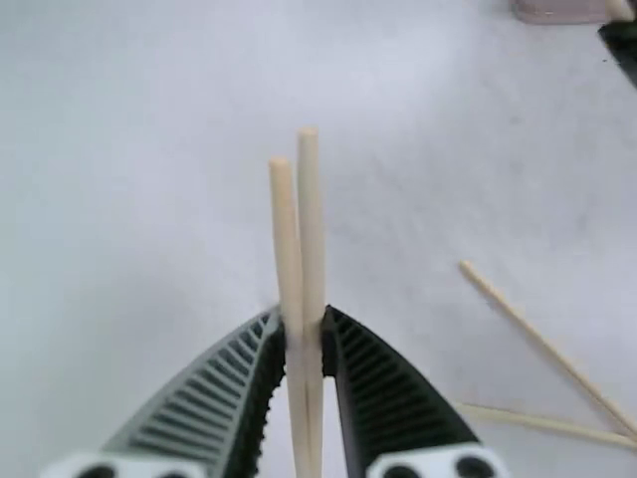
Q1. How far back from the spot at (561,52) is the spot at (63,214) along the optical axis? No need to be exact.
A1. Something like 7 cm.

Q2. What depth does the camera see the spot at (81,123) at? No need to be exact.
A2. Maybe 32 cm.

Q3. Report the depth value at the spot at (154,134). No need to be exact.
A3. Close to 30 cm.

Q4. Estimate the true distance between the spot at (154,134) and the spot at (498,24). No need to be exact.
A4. Roughly 22 cm in a straight line.

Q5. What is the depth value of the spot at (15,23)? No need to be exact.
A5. I'd say 33 cm.

